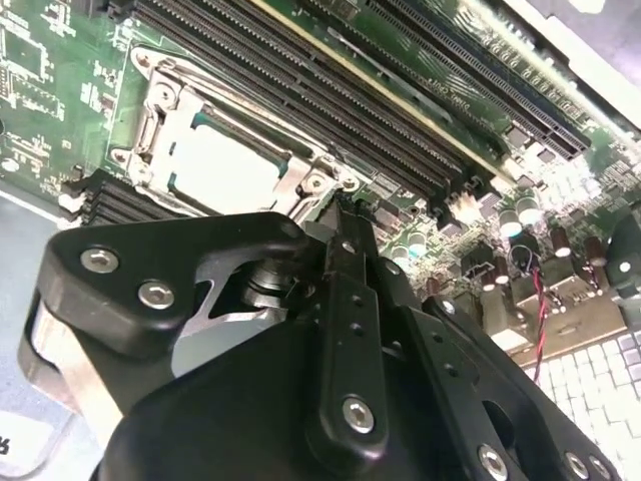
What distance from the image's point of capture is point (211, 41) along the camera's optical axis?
138 mm

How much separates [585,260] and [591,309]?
0.071ft

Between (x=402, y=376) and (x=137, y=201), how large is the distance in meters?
0.172

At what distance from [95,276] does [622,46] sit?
0.090 m

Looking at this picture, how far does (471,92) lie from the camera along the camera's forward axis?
13.6cm

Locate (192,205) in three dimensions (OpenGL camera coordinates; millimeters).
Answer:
(-61, 16, -194)

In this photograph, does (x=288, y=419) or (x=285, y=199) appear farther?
(x=285, y=199)

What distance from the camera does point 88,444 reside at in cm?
17.6

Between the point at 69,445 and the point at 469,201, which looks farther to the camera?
the point at 69,445

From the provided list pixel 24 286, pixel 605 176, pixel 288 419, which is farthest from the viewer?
pixel 24 286

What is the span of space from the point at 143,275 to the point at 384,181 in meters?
0.119

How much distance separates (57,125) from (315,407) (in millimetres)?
186

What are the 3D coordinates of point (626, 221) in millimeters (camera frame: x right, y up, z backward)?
(126, 7, -161)

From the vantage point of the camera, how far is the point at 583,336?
0.554 feet

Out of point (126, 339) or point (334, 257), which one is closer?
point (126, 339)

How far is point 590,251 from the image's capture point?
168 mm

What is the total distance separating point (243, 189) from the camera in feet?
0.585

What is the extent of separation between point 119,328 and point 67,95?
14.8 cm

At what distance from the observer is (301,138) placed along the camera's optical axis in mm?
161

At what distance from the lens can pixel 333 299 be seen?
3.41 inches

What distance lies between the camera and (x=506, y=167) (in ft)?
0.431

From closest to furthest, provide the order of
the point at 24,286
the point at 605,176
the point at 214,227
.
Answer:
the point at 214,227 → the point at 605,176 → the point at 24,286

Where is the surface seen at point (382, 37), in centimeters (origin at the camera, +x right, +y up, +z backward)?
(2.1, 6.6, -12.9)
